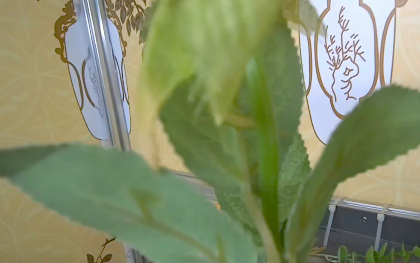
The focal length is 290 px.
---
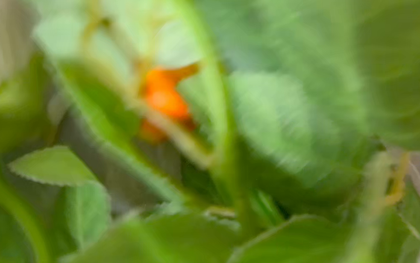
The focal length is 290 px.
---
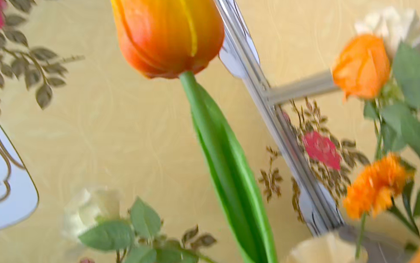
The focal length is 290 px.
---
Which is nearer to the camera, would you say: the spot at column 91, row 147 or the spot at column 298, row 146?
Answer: The spot at column 91, row 147.
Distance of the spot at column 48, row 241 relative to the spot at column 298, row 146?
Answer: About 58.3 centimetres.
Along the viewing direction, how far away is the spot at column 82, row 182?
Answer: About 64.0 centimetres.
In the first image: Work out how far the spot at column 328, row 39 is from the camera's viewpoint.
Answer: About 35.5 centimetres.
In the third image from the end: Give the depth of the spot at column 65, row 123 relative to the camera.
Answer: About 66.8 centimetres.
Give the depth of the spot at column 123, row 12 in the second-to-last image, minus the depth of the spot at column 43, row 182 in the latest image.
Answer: -54.8 centimetres.
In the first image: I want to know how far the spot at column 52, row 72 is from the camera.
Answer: About 64.5 centimetres.
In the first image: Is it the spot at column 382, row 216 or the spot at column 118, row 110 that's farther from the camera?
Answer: The spot at column 118, row 110.
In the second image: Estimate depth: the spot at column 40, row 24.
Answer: About 8.9 centimetres.
